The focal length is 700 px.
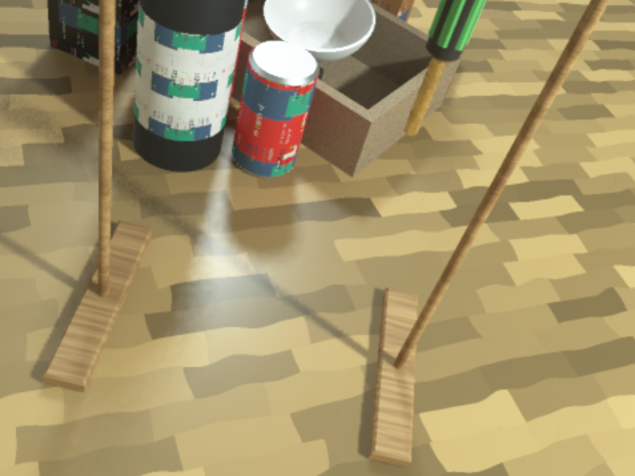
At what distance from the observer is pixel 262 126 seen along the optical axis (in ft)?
2.152

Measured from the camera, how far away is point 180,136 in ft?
2.137

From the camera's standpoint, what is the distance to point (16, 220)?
0.603m

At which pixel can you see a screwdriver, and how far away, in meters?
(458, 11), 0.333 meters

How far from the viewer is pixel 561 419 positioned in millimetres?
589

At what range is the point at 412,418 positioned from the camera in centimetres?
54.6

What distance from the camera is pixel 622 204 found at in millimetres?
810

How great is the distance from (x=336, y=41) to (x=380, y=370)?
1.345 ft

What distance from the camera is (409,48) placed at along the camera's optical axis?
832mm

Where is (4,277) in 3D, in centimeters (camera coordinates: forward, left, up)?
(56.3, 24.7, -3.1)

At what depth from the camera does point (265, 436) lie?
0.521m

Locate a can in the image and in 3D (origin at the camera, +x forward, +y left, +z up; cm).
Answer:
(273, 108), at (63.8, 4.0, 11.8)

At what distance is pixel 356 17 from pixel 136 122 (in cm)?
29.7

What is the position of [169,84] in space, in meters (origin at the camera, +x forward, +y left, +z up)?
(0.609, 0.128, 0.134)

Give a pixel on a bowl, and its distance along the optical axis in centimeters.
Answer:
[320, 17], 82.3 centimeters
